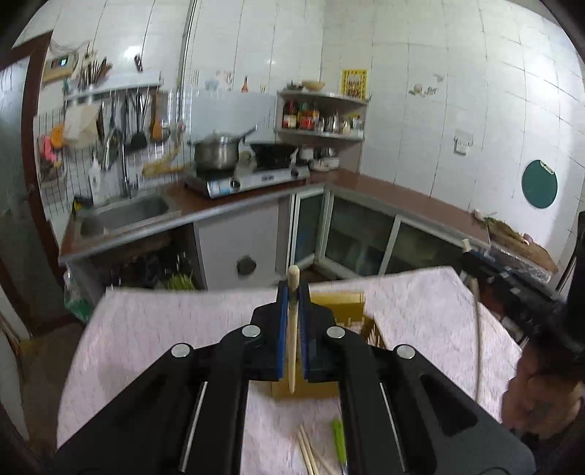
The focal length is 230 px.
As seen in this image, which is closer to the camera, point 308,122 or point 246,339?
point 246,339

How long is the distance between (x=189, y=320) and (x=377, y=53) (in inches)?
85.56

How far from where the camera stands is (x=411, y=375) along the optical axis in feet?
0.18

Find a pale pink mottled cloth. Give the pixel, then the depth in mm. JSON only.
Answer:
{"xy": [165, 329], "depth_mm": 381}

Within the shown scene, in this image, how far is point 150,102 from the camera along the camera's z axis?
36.34 inches

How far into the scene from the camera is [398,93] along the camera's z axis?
140.6 cm

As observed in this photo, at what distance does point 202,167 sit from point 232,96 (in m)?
0.67

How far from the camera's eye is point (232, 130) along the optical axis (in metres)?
1.46

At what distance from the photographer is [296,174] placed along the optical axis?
1361mm

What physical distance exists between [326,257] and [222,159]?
3.480 feet

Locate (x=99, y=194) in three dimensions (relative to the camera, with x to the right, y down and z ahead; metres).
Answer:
(-1.064, -0.218, 0.893)

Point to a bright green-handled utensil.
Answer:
(338, 439)

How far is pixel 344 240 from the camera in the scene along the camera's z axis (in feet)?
5.21

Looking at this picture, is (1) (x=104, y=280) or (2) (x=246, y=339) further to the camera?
(1) (x=104, y=280)

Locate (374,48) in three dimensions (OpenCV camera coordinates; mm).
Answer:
(703, -1597, 1351)

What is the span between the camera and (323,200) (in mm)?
1538

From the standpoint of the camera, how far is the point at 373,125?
1663mm

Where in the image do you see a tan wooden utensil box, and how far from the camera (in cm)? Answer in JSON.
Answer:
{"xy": [351, 322], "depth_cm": 31.7}

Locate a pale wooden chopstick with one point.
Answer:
(291, 340)

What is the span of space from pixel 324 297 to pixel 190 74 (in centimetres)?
147.7

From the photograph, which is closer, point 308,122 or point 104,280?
point 104,280
